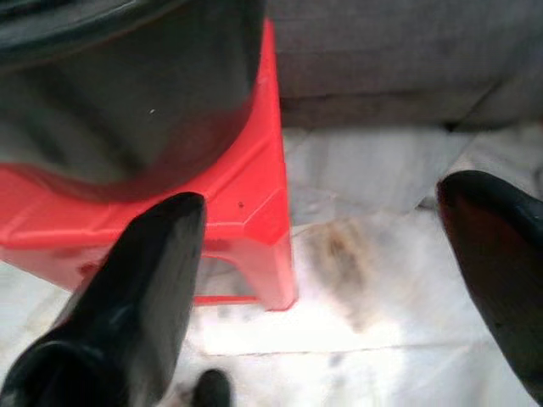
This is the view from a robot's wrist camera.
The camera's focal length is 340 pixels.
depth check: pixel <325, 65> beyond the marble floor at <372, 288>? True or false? false
